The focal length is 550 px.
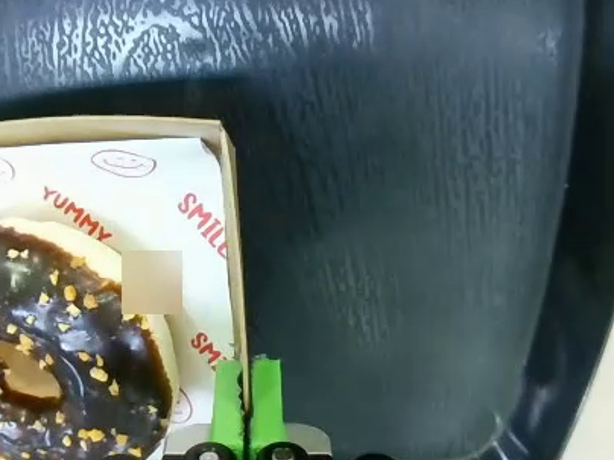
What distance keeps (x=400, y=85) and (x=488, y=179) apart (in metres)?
0.04

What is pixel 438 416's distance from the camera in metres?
0.23

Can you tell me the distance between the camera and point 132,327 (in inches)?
5.60

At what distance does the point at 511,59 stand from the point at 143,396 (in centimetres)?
15.5

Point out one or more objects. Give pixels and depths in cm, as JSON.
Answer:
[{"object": "chocolate donut", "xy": [38, 348], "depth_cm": 14.2}]

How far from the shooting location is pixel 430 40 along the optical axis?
162 millimetres

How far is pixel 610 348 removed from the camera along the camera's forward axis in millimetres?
223

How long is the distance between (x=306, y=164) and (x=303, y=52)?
36mm

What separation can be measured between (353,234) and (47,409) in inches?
4.57

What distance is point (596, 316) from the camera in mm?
184

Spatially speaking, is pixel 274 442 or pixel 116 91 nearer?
pixel 274 442

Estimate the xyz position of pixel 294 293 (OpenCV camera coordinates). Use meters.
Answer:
(-0.004, 0.023, 0.194)

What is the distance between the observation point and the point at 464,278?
19.7 cm

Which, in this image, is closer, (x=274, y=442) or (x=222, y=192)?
(x=274, y=442)

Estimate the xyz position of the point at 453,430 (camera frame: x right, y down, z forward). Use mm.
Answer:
(67, 88, 229)

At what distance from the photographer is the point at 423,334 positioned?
0.21 m

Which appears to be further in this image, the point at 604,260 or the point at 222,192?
the point at 604,260

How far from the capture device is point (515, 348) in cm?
21.3
